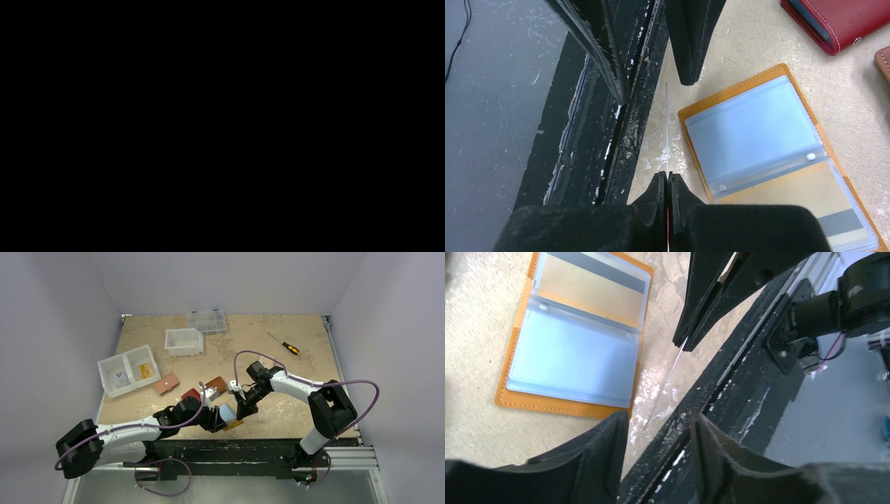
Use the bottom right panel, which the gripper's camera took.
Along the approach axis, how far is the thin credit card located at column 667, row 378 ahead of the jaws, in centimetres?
~8cm
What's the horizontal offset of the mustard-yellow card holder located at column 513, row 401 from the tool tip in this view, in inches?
4in to the left
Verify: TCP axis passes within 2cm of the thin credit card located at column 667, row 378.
No
